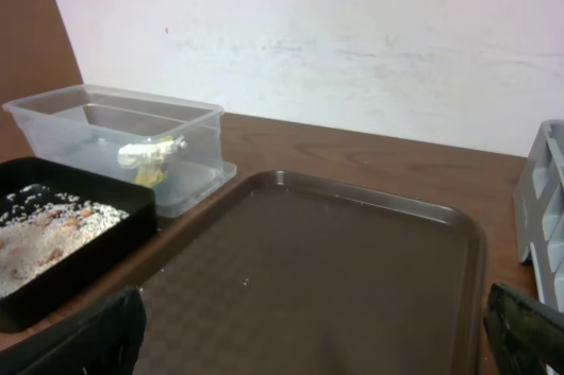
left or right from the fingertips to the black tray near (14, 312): left
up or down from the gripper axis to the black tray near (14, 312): down
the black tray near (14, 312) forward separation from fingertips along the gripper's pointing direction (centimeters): 13.6
